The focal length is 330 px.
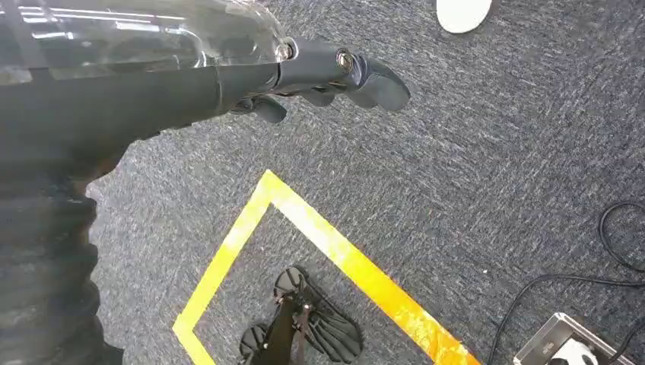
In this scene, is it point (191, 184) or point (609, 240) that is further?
point (191, 184)

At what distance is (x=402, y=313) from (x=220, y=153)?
57.5 cm

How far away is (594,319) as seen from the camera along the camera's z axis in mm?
473

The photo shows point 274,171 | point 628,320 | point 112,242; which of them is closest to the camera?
point 628,320

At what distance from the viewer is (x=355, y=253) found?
2.147 ft

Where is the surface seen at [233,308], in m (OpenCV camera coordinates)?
(-0.216, 0.305, 0.810)

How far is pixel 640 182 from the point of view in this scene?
0.461 meters

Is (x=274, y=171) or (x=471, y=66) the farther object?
(x=274, y=171)

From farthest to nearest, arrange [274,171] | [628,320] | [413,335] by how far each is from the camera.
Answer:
[274,171] > [413,335] > [628,320]

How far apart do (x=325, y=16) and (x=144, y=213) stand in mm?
767

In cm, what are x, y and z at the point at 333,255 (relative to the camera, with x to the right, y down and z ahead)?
(2.4, 14.5, 67.8)

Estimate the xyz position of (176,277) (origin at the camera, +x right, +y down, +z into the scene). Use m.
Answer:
(-0.405, 0.259, 0.921)

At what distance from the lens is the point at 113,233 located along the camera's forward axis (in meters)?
1.075

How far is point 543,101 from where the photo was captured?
519 mm

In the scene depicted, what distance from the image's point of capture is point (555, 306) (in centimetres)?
49.6

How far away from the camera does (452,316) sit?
565 mm

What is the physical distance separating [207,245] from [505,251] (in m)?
0.687

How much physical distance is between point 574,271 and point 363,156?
388 millimetres

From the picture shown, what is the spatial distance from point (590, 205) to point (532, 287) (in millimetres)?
150

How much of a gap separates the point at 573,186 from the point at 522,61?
214 mm

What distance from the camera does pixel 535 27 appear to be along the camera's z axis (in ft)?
1.736

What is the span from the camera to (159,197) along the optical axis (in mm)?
971
